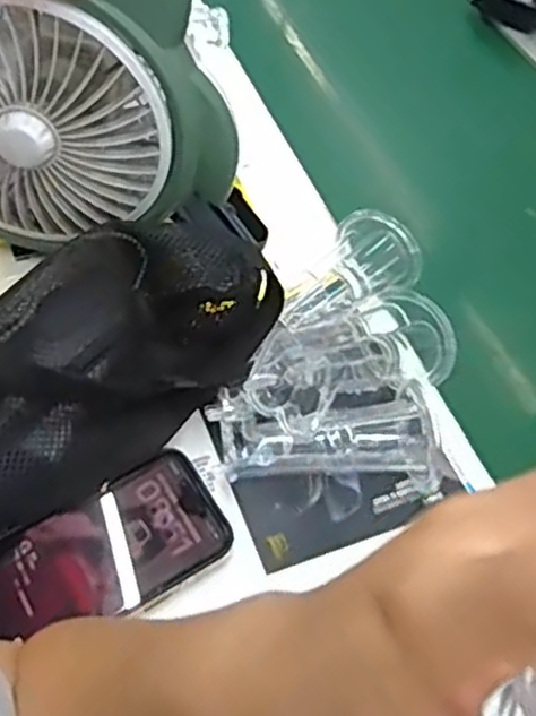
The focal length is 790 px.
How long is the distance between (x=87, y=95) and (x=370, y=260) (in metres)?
0.235

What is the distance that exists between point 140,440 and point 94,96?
9.91 inches

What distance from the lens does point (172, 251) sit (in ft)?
1.747

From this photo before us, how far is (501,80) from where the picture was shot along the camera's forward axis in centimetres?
87.4

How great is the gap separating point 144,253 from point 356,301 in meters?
0.149

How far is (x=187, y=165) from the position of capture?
505 mm

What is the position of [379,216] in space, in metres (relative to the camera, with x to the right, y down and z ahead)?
(0.079, -0.107, 0.577)

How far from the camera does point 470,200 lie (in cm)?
93.8

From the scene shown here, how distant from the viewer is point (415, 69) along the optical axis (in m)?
0.914

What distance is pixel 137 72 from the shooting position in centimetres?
44.2

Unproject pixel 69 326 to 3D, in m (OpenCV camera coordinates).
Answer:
(-0.138, -0.024, 0.532)

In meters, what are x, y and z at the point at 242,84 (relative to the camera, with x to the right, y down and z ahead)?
(-0.024, -0.255, 0.701)

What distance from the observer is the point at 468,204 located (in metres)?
0.942

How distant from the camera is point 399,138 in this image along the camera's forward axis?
0.958m

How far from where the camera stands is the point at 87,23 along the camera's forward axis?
0.418m

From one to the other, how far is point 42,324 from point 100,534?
0.490ft
